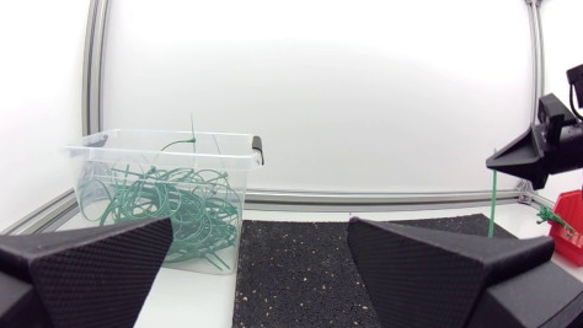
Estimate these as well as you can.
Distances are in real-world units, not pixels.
Question: How far is it from pixel (116, 226) over to pixel (373, 252)?
Answer: 7.0cm

Question: the depth at pixel (116, 226)?
Answer: 6.1cm

Question: Need depth of pixel (178, 11) from the camera.
Answer: 52.1cm

